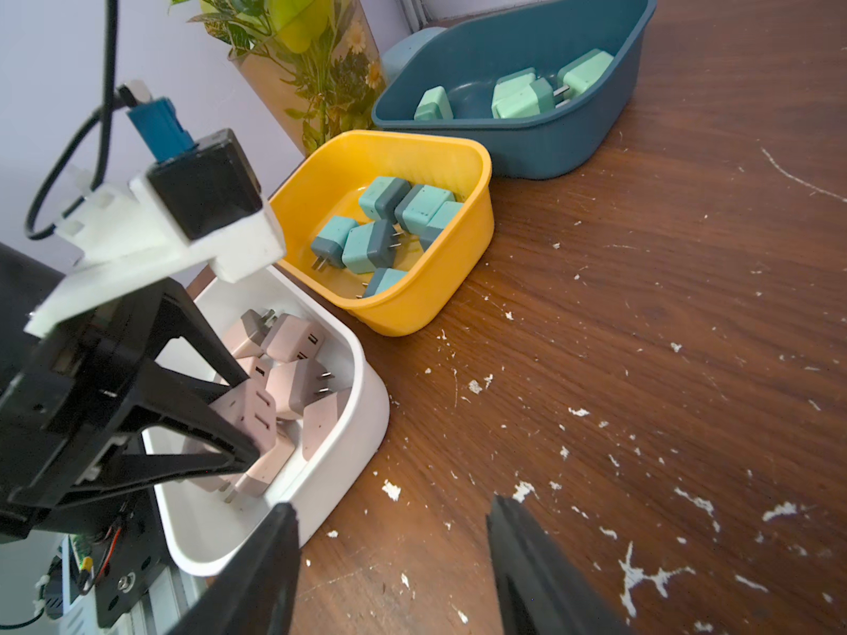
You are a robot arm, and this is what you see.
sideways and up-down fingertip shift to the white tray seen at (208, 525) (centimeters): left: 12.1, down: 14.1
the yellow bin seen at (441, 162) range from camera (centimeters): 31.7
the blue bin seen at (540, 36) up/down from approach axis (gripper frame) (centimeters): up: 16.6
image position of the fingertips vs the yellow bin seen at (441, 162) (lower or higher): lower
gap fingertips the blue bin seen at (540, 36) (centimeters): 44.0
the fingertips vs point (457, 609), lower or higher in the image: higher
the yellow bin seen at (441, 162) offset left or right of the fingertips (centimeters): right: 5.1
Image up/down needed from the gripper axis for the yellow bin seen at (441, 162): up
